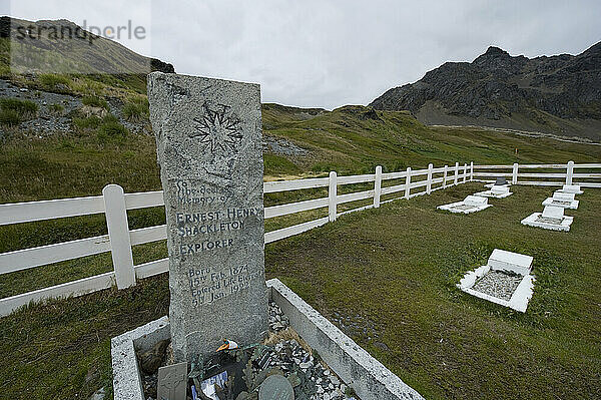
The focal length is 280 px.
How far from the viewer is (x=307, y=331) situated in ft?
9.16

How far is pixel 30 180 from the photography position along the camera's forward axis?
796 centimetres

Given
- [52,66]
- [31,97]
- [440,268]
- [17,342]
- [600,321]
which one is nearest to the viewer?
[17,342]

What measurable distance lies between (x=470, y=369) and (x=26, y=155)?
12619mm

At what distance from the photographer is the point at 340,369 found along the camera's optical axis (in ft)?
7.84

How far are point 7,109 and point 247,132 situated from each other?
50.2ft

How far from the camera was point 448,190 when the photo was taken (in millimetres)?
13352

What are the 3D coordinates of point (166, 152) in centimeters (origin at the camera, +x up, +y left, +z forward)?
(37, 106, 222)

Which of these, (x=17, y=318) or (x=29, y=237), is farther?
(x=29, y=237)

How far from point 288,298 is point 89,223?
20.2ft

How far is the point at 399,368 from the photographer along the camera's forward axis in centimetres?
248

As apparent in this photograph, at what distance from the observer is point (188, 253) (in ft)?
7.75

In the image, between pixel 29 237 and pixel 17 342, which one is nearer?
pixel 17 342

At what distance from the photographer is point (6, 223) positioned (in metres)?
3.04

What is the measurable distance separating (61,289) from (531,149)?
275 ft

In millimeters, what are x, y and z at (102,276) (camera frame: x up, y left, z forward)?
(-983, 2555, 3629)

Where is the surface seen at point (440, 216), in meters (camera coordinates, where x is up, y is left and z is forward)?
(-0.48, -4.15, 8.34)

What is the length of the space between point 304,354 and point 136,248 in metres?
4.68

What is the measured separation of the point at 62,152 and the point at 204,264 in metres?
11.2

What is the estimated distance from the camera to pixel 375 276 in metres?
4.36

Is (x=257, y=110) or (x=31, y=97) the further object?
(x=31, y=97)

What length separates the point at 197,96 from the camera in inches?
91.1

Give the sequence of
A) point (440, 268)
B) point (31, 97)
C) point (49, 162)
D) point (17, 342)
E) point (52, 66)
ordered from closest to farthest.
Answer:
point (17, 342)
point (440, 268)
point (49, 162)
point (31, 97)
point (52, 66)
